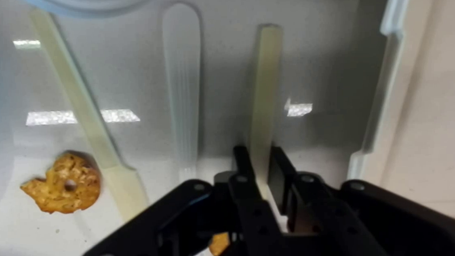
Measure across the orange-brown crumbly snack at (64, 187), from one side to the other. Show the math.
Physical size: about 2.9 cm
Opposite edges: (50, 168), (81, 209)
Size in the image = sqrt((81 - 50)^2 + (209 - 168)^2) = 51 px
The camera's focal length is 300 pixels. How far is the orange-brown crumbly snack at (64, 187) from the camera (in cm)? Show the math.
Distance from the camera = focal length * physical size / size in the image = 300 * 2.9 / 51 = 17.1 cm
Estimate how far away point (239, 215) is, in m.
0.10
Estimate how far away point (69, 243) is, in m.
0.18
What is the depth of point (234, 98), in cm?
15.4
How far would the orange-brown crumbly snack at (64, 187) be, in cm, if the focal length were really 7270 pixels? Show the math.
Distance from the camera = focal length * physical size / size in the image = 7270 * 2.9 / 51 = 413.4 cm
